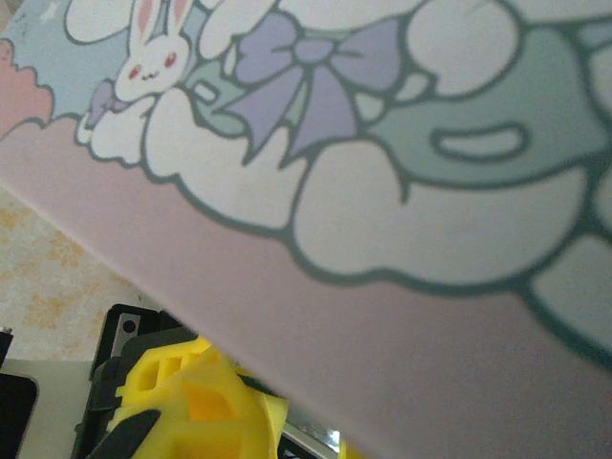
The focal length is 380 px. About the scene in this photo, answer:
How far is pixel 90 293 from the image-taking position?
576 millimetres

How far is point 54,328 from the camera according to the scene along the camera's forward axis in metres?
0.55

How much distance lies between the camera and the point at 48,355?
54.3 cm

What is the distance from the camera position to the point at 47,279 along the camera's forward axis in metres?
0.53

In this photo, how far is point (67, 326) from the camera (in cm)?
55.8

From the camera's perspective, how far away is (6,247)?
0.49m

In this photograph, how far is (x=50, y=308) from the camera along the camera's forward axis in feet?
1.76
